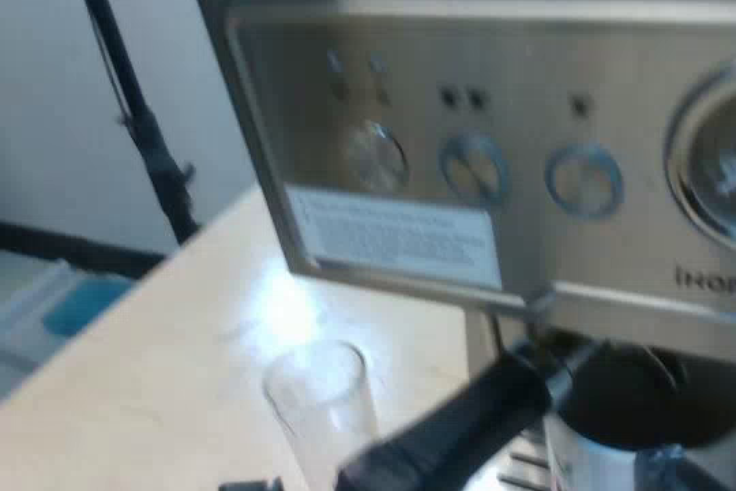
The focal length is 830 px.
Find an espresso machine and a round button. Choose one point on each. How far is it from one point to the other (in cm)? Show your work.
Espresso machine: pixel (641, 172), depth ≈ 19.6 cm
Round button: pixel (582, 176), depth ≈ 20.4 cm
Gap across the image ≈ 1.2 cm
Depth gap = 20.4 - 19.6 = 0.8 cm
Distance = √(gap across the image² + depth gap²) = √(1.2² + 0.8²) = 1.4 cm
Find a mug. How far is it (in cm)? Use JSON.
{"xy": [637, 398], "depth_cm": 31.6}
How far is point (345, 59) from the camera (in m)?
0.21
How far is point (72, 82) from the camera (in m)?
1.59
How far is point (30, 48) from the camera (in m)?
1.58
